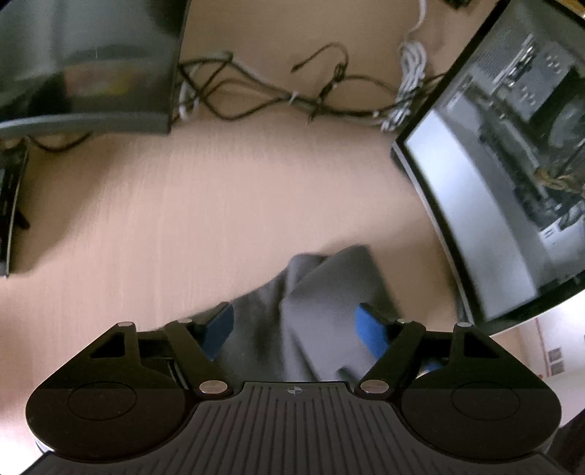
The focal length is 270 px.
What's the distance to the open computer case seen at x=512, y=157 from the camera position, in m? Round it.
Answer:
0.24
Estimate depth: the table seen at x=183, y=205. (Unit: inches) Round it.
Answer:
10
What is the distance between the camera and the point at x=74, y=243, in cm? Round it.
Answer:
20
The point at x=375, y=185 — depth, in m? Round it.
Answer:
0.39
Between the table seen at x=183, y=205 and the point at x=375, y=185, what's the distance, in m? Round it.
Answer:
0.27
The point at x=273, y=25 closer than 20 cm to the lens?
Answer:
no
